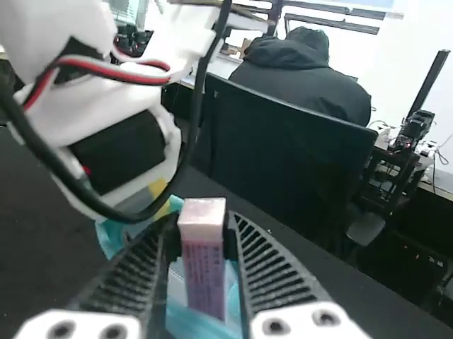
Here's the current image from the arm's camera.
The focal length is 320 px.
Set the gripper width for the small pink-and-white eraser block at <202, 265>: how wide is it? -> about 1.6 cm
Compute the depth of the small pink-and-white eraser block at <202, 265> in camera coordinates. -> about 12.8 cm
